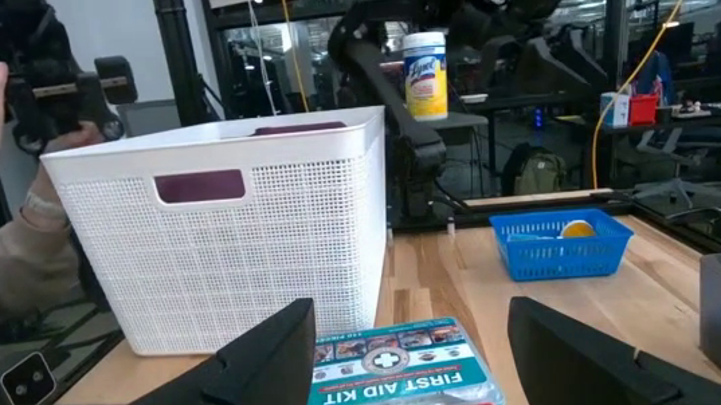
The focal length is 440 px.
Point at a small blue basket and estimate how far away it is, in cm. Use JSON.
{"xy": [551, 258], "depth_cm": 52.7}
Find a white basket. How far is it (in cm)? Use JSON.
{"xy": [204, 263], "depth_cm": 41.1}
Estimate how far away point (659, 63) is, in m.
2.563
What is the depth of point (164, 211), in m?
0.390
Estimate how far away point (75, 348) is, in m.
0.482
